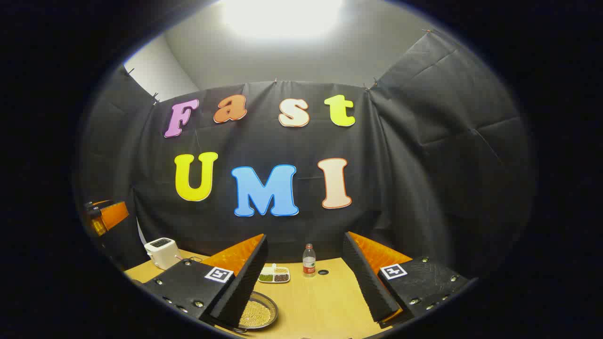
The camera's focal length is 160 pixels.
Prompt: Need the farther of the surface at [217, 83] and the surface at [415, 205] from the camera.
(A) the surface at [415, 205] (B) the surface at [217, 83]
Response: B

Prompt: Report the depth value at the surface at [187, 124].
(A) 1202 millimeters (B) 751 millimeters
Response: B

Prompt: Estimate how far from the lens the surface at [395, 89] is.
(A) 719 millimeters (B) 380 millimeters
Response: A

